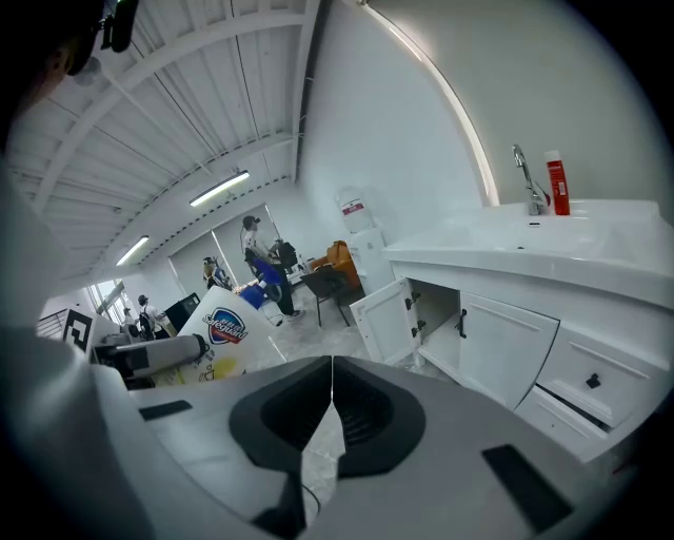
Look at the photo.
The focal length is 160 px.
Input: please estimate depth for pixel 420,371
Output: roughly 84.9 cm
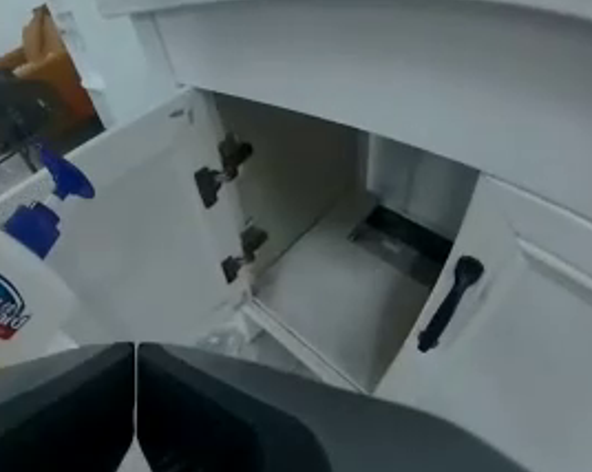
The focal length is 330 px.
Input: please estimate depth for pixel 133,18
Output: roughly 27.2 cm
